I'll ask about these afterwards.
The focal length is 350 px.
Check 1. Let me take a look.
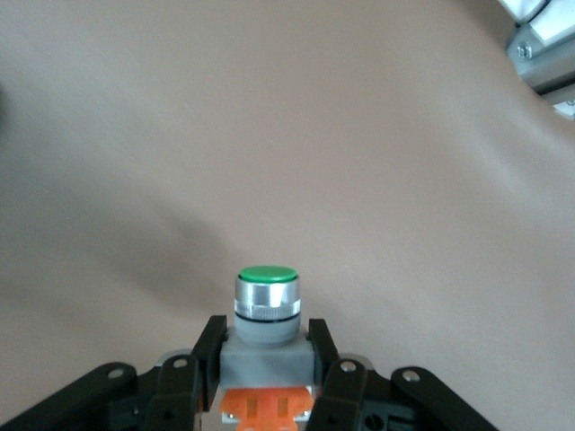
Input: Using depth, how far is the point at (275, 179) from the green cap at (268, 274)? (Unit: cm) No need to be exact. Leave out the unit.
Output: 11
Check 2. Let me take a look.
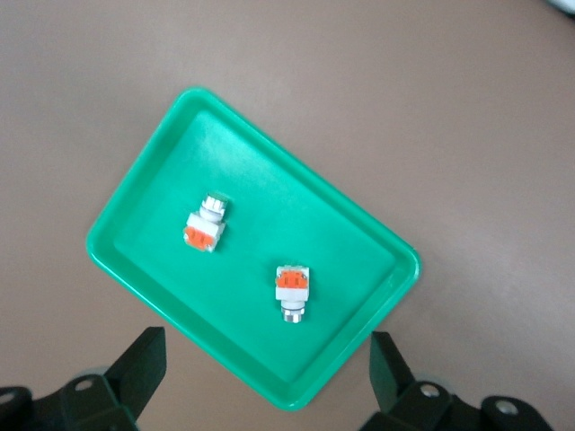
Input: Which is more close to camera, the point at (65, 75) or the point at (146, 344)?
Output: point at (146, 344)
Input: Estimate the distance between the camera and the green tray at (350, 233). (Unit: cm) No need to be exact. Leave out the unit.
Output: 41
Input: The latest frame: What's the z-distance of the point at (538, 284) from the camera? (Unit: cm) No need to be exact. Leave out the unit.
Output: 40
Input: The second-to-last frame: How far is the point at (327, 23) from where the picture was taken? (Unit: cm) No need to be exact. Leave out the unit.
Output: 25
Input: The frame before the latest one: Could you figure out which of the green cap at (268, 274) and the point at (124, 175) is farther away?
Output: point at (124, 175)
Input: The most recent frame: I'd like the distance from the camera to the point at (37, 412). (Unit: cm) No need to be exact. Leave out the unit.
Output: 10
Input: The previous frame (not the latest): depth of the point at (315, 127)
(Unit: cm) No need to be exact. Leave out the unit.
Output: 25
